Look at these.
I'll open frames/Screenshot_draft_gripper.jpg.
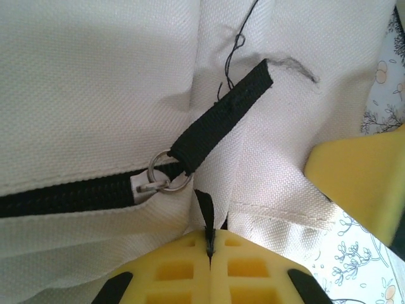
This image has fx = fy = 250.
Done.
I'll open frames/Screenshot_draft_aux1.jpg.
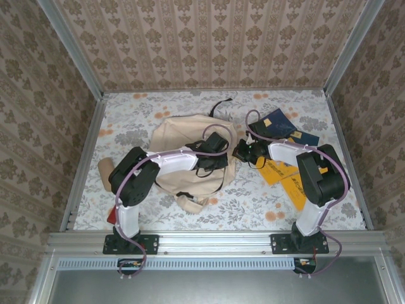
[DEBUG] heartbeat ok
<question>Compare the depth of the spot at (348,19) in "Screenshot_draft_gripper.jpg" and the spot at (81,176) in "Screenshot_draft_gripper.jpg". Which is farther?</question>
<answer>The spot at (348,19) in "Screenshot_draft_gripper.jpg".</answer>
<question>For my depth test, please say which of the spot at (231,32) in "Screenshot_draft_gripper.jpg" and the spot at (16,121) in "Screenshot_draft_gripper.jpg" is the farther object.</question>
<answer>The spot at (231,32) in "Screenshot_draft_gripper.jpg".</answer>
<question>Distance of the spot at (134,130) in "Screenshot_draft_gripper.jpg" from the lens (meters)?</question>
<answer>0.080 meters.</answer>
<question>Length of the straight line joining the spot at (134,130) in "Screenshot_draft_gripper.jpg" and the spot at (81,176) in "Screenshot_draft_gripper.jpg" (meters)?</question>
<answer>0.021 meters.</answer>
